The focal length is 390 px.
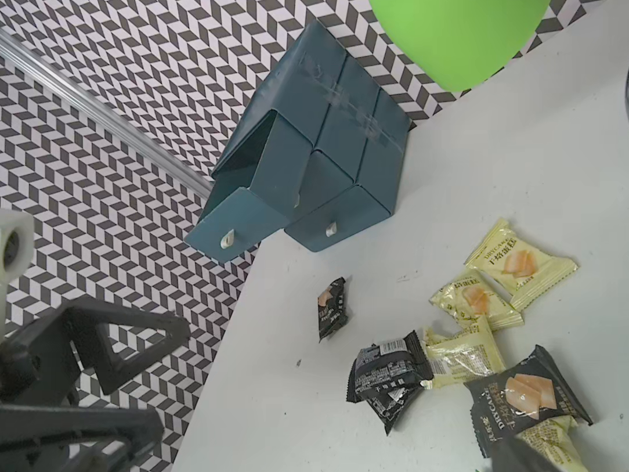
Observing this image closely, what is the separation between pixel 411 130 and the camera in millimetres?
636

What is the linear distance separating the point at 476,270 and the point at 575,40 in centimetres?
28.2

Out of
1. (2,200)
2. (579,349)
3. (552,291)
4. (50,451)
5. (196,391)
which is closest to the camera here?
(50,451)

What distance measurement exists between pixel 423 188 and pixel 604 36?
0.225 m

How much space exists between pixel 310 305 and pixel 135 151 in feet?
2.001

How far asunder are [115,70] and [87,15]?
0.347ft

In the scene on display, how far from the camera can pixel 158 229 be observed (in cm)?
89.9

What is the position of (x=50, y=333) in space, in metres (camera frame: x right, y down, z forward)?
(-0.164, 0.057, 0.225)

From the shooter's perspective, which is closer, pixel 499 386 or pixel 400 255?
pixel 499 386

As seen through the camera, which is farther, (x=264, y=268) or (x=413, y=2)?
(x=264, y=268)

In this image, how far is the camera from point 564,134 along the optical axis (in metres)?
0.405

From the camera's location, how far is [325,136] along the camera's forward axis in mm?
517

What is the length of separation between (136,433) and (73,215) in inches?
29.75

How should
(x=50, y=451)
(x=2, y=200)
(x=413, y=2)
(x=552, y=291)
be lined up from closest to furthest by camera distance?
1. (x=50, y=451)
2. (x=413, y=2)
3. (x=552, y=291)
4. (x=2, y=200)

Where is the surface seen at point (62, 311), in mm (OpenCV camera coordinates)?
(-168, 47, 241)

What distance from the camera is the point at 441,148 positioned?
542mm

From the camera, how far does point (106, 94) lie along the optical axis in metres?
0.817

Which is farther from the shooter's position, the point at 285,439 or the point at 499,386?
the point at 285,439

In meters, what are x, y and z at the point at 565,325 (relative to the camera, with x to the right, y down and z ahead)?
(0.183, 0.061, 0.312)

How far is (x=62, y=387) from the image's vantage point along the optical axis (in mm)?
226

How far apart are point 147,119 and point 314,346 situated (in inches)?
24.72

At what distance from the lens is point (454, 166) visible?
50.5 cm

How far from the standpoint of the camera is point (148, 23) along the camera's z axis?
651 mm
